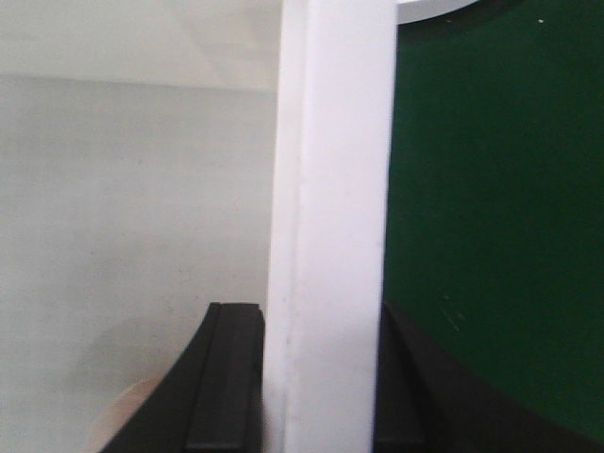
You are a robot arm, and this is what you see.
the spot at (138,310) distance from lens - 30.4 cm
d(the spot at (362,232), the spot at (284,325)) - 2.2 cm
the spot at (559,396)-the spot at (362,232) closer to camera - the spot at (362,232)
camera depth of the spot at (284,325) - 8.3 cm
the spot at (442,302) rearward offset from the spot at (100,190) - 6.5 cm
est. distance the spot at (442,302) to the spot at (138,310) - 22.8 cm
